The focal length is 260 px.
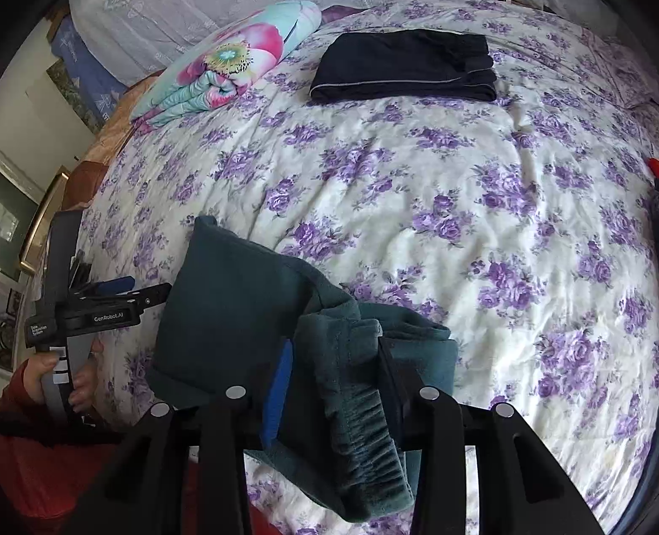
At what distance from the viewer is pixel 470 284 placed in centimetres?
16.6

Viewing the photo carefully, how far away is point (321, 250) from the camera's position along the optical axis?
21.5 cm

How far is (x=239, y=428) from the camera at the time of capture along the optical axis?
0.061 meters

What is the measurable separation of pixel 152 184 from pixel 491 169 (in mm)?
501

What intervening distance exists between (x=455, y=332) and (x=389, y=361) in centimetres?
8.7

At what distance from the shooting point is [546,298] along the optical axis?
0.149 metres

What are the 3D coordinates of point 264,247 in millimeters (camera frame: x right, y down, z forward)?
(-54, -17, 213)

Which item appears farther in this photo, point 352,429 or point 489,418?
point 352,429

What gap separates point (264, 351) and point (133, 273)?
24.9cm

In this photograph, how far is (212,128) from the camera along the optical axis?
357 mm

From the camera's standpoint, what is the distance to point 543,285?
6.05 inches

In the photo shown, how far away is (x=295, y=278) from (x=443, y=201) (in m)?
0.139

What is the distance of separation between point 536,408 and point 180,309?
306 millimetres

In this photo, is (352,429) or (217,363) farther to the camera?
(217,363)

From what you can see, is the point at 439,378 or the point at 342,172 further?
the point at 342,172

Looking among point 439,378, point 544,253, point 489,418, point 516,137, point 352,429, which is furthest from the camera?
point 516,137

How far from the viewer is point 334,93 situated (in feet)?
0.980

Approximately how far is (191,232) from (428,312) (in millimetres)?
275

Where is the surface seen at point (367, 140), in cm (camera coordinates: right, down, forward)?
(4.2, -14.4, 26.6)

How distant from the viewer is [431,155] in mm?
231

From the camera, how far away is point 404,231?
0.198m

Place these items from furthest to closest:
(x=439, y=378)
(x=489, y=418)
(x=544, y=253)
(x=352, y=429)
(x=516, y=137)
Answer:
(x=516, y=137), (x=544, y=253), (x=439, y=378), (x=352, y=429), (x=489, y=418)

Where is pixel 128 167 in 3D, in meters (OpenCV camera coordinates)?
(-0.466, -0.238, 0.436)
